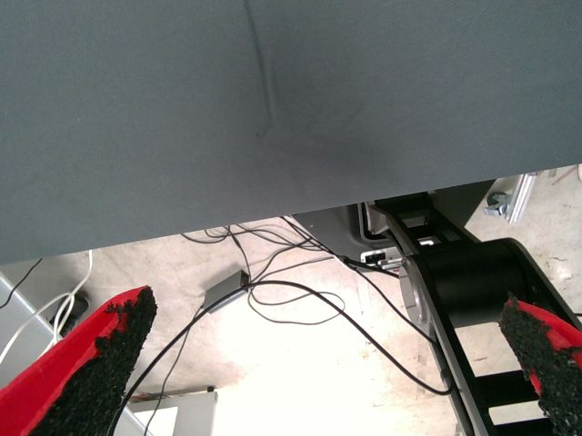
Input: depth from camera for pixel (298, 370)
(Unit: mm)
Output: Looks like 1866 millimeters.
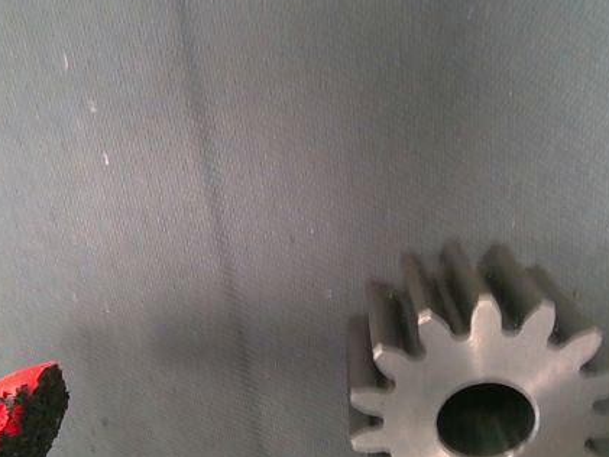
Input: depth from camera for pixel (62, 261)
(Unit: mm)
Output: Looks like 109 millimeters.
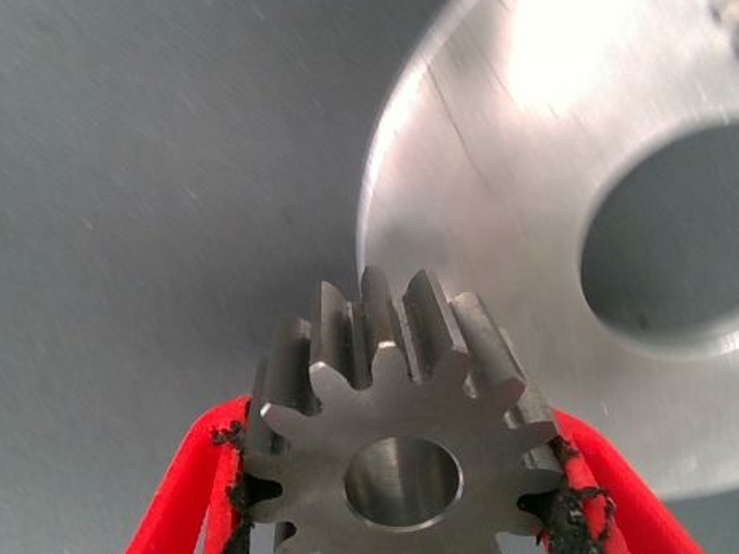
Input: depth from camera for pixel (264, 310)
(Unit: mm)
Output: Looks like 137 millimeters.
